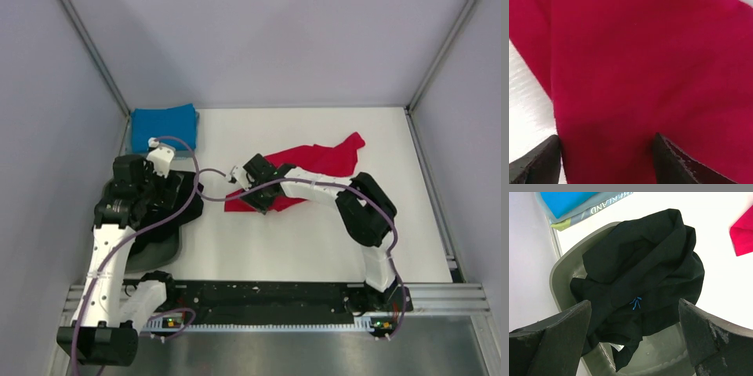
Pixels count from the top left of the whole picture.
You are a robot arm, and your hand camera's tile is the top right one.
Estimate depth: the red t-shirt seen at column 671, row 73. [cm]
14.0

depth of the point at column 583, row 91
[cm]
13.5

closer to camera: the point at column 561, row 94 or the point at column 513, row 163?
point at column 513, row 163

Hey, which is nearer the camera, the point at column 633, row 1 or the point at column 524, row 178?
point at column 524, row 178

